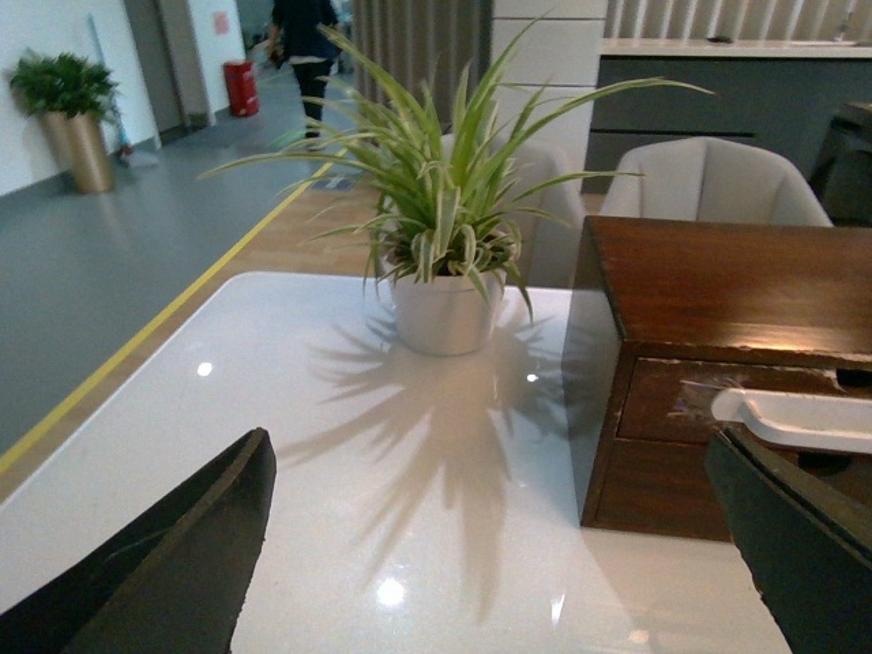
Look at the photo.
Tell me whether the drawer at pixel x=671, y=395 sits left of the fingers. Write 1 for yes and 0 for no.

0

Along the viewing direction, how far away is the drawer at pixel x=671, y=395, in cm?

~40 cm

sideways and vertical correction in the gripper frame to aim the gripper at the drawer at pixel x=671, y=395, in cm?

right: 17 cm, down: 17 cm

